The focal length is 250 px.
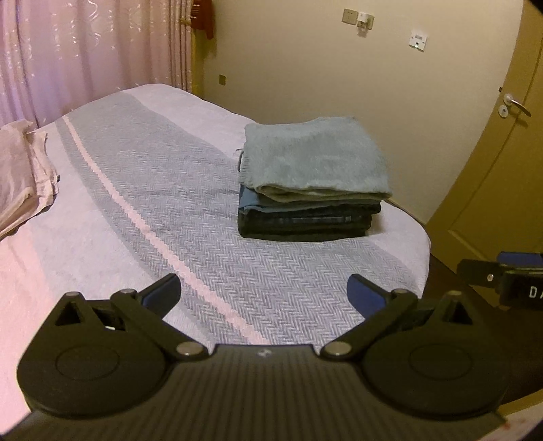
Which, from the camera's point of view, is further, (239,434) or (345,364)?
(345,364)

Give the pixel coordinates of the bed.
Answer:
(142, 189)

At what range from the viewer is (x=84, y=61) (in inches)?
40.96

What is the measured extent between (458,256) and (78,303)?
1.667 meters

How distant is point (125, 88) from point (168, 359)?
201.5 cm

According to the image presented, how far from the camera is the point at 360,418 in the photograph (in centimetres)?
4.0

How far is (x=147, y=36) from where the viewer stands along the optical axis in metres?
1.306

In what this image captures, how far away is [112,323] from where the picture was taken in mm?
79

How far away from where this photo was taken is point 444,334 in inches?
2.32

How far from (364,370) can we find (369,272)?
460mm

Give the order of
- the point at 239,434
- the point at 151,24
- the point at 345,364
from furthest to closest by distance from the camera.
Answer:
the point at 151,24, the point at 345,364, the point at 239,434

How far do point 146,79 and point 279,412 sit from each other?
211.7 centimetres

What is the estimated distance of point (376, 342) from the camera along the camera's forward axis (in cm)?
6.4

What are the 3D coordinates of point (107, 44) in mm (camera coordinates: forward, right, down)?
(1103, -1110, -1234)

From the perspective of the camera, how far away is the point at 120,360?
0.172ft

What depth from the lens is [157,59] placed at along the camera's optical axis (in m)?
1.493

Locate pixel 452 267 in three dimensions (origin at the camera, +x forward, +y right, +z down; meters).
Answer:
(1.269, 1.147, 0.263)

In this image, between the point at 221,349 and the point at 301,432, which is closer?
the point at 301,432
